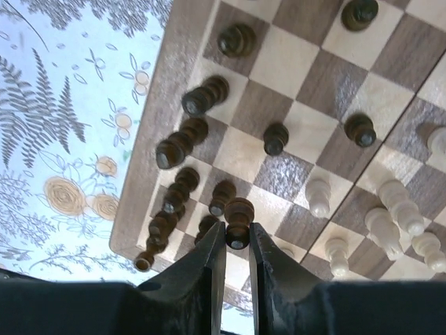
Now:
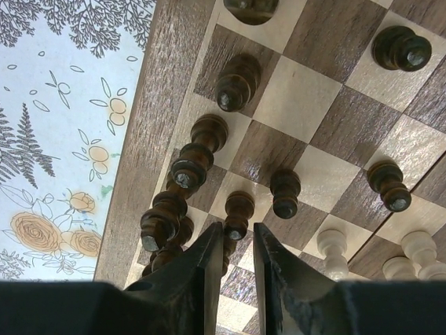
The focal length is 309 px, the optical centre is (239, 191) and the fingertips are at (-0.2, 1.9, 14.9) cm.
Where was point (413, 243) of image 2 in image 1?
[387, 190]
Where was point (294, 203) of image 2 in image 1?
[280, 143]
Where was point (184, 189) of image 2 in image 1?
[192, 134]
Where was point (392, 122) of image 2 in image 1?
[361, 79]
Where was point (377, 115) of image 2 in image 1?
[348, 73]
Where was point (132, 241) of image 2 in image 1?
[145, 203]
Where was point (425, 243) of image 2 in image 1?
[397, 189]
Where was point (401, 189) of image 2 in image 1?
[368, 128]
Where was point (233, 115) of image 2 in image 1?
[234, 76]
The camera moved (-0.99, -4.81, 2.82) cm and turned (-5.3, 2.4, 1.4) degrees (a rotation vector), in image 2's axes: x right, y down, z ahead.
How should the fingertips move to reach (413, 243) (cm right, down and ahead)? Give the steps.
In image 1: (387, 190)
Lens distortion: small
With the camera's turn undone = (387, 190) rotated by (5.3, -2.4, -1.4) degrees = (372, 158)
Disparity in y = 158 − 243 = -85 px
Pixels from centre = 158 − 191 = -33 px
Depth = (focal length × move down − pixels from centre × move ahead) ÷ disparity = (309 × (-4.81) − (-33) × 2.82) ÷ (-85) = (-1486.29 − (-93.06)) ÷ (-85) = -1393.23 ÷ (-85) = 16.4 cm
Right of the camera = (x − centre x) × depth ÷ focal length = (413 − 239) × 16.4 ÷ 309 = 9.2 cm
Down from the camera = (y − centre y) × depth ÷ focal length = (243 − 191) × 16.4 ÷ 309 = 2.8 cm
From the fingertips = (right, down, depth) − fingertips = (9.2, 2.8, 16.4) − (-0.2, 1.9, 14.9) = (9.4, 0.9, 1.5) cm
Would the fingertips close on that exact spot? no
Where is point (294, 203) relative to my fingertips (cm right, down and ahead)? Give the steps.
In image 1: (280, 143)
Lens distortion: small
With the camera's turn undone = (280, 143) rotated by (5.3, -2.4, -1.4) degrees = (266, 113)
Disparity in y = 113 − 203 = -90 px
Pixels from centre = 113 − 191 = -78 px
Depth = (focal length × move down − pixels from centre × move ahead) ÷ disparity = (309 × (-4.81) − (-78) × 2.82) ÷ (-90) = (-1486.29 − (-219.96)) ÷ (-90) = -1266.33 ÷ (-90) = 14.1 cm
Right of the camera = (x − centre x) × depth ÷ focal length = (294 − 239) × 14.1 ÷ 309 = 2.5 cm
Down from the camera = (y − centre y) × depth ÷ focal length = (203 − 191) × 14.1 ÷ 309 = 0.5 cm
From the fingertips = (right, down, depth) − fingertips = (2.5, 0.5, 14.1) − (-0.2, 1.9, 14.9) = (2.7, -1.4, -0.8) cm
Would the fingertips close on that exact spot? maybe
